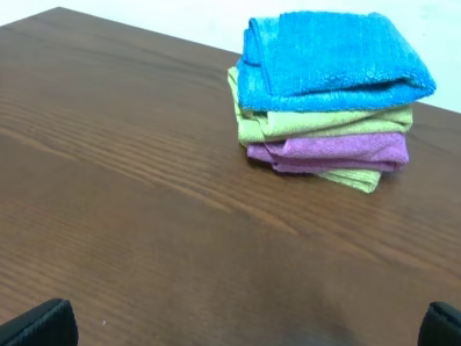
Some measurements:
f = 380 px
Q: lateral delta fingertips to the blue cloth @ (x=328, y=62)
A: Estimate: 0.072 m to the right.
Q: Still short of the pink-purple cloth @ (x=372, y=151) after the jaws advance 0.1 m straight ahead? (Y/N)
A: Y
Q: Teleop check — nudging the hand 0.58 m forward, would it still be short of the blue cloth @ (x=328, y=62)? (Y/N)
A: N
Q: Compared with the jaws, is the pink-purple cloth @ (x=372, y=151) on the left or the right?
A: Confirmed: right.
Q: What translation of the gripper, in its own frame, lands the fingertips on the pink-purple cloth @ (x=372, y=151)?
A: Move 0.117 m to the right, 0.051 m down and 0.254 m forward.
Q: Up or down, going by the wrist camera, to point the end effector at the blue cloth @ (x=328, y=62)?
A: Camera frame says up.
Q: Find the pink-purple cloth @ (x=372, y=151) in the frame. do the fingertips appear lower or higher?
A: The fingertips are lower in the frame.
